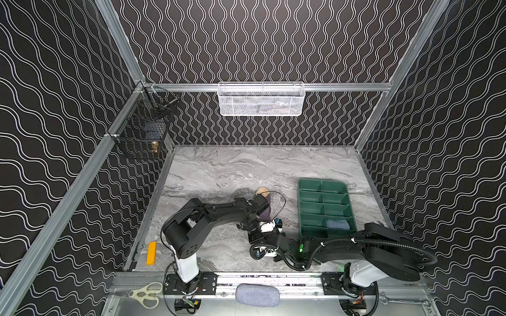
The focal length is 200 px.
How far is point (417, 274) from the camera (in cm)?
42.9
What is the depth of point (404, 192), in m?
0.867
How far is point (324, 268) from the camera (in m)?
0.804
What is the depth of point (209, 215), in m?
0.491
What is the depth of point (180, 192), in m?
1.028
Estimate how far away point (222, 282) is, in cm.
77.9
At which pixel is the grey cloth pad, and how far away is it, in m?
(254, 294), 0.710 m
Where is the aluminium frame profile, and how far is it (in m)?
(137, 72), 0.877 m
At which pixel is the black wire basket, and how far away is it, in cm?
(141, 133), 94.8 cm
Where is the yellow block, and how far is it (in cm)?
(151, 256), 82.1 cm
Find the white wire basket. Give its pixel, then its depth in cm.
(233, 98), 87.2 cm
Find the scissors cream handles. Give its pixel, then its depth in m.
(147, 296), 0.721 m
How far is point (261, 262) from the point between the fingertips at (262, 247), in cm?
5.9
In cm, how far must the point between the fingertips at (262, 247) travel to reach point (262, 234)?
10.5
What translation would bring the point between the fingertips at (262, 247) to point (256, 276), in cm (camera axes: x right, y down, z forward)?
-2.4, 9.2, -6.1
